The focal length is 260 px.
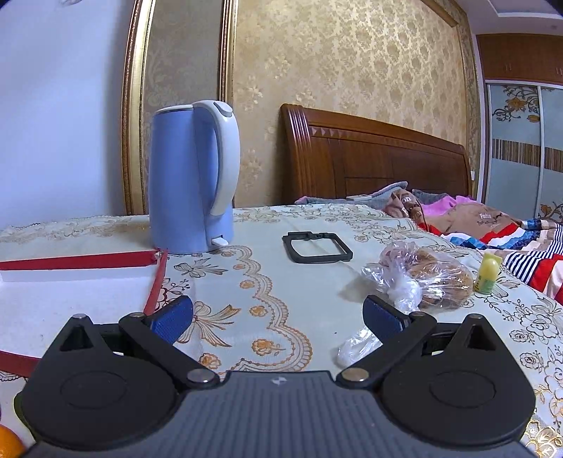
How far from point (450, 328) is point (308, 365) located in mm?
136

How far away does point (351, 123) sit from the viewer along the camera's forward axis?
116.2 cm

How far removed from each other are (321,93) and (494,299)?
114.1cm

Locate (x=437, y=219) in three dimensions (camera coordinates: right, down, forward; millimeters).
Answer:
(688, -69, 997)

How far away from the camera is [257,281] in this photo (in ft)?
1.030

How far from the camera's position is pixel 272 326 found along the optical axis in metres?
0.235

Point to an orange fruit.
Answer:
(9, 444)

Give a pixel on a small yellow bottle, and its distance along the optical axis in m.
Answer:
(487,275), 0.259 m

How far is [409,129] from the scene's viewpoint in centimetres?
138.6

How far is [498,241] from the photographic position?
3.015 feet

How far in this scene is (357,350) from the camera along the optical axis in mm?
190

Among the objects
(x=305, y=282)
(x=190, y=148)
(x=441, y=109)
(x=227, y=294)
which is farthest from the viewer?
(x=441, y=109)

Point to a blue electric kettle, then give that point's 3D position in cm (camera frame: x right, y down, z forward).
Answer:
(192, 180), at (-12.7, -8.1, 36.8)

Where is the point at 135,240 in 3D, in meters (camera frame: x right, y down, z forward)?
(-0.267, 0.010, 0.439)

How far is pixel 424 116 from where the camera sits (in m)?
1.492

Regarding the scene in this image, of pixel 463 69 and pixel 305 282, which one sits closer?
pixel 305 282

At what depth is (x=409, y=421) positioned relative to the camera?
3.8 cm

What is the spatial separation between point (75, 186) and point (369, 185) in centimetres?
129.9

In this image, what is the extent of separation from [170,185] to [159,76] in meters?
0.677

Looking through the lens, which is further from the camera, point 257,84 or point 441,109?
point 441,109
